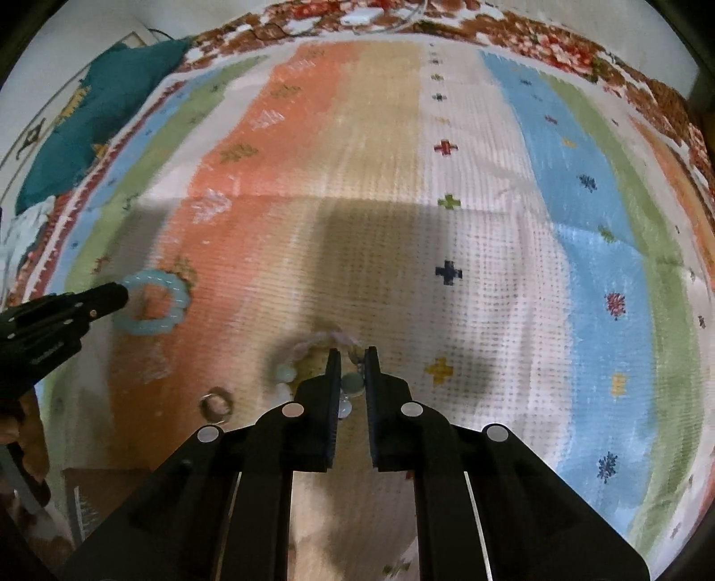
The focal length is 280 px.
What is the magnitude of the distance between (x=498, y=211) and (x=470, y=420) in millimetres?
137

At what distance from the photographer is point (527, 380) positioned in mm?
125

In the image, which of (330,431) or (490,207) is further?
(490,207)

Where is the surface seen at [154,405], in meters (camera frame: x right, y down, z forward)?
(-0.138, 0.077, 0.139)

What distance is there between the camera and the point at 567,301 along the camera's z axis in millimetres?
138

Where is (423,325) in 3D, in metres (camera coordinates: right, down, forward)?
(0.037, 0.018, 0.146)

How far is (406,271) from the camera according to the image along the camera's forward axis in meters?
0.160

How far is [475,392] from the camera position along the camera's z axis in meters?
0.129

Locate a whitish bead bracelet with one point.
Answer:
(305,349)

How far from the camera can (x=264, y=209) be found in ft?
0.632

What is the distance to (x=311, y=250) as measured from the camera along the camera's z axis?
0.173 meters

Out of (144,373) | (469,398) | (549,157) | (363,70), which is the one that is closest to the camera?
(469,398)

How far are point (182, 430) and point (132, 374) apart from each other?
0.066 m

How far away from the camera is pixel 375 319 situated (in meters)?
0.151

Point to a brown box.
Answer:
(93, 496)

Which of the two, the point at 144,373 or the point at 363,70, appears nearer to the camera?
the point at 144,373

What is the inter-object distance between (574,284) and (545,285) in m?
0.027

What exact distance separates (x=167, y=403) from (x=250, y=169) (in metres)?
0.199

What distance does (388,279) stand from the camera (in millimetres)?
159
